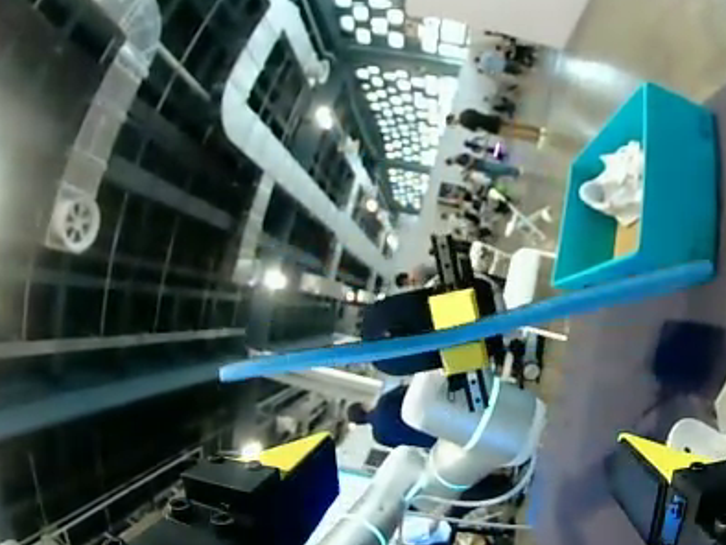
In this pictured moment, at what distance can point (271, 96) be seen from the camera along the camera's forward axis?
6251 mm

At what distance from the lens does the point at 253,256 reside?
23.176 ft

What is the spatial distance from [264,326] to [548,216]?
5535 mm

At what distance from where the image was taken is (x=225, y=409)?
21.808 feet

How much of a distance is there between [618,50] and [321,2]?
5.695 m

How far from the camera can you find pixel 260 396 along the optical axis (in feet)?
24.361

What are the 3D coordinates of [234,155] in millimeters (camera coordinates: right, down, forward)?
(-2201, -1889, 5991)

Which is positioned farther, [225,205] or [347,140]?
[347,140]

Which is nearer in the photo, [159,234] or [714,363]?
[714,363]

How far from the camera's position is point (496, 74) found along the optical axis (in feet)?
21.022

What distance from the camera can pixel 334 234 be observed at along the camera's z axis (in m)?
8.473

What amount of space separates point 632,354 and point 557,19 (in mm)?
5949

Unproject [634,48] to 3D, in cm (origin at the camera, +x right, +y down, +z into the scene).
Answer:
(210.0, -200.8, 229.0)

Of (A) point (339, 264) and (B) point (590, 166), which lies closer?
(B) point (590, 166)

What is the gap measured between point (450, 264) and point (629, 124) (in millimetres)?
529

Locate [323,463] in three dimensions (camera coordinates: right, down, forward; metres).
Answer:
(-0.015, 0.055, 0.106)

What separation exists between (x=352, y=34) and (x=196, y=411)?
24.510 ft

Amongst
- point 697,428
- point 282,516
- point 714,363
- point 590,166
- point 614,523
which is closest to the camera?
point 282,516

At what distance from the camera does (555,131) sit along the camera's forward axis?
178.13 inches

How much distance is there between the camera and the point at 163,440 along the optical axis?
17.231 feet

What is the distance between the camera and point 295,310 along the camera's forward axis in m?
8.109

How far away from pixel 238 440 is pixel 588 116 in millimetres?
7956

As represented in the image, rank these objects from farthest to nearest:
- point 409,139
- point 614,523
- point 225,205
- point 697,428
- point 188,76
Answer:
point 409,139, point 225,205, point 188,76, point 614,523, point 697,428
